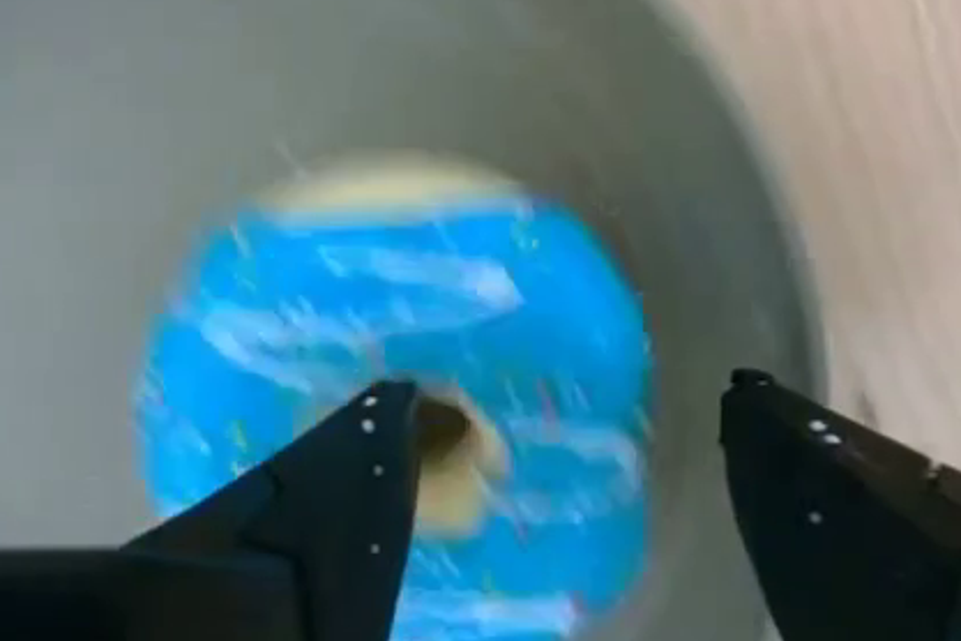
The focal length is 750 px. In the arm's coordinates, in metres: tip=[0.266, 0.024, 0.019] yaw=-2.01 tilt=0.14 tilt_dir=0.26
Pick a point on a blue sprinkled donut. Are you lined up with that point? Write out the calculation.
Blue sprinkled donut: pixel (404, 293)
Where the gripper would land: (571, 397)
Error right in the picture ≈ -0.023 m
Error up in the picture ≈ 0.017 m
Picture right, in the arm's axes = (cos(yaw), sin(yaw)) = (cos(-2.01), sin(-2.01)) = (-0.425, -0.905)
Picture up, in the arm's axes = (-sin(yaw), cos(yaw)) = (0.905, -0.425)
Move = error right × picture right + error up × picture up = -0.023 × (-0.425, -0.905) + 0.017 × (0.905, -0.425) = (0.025, 0.014) m
New position = tip + move = (0.266, 0.024) + (0.025, 0.014) = (0.291, 0.038) m
Distance to move = √(0.025² + 0.014²) = 0.029 m
Lined up (within 0.02 m)? 0.029 ≥ 0.02, so no
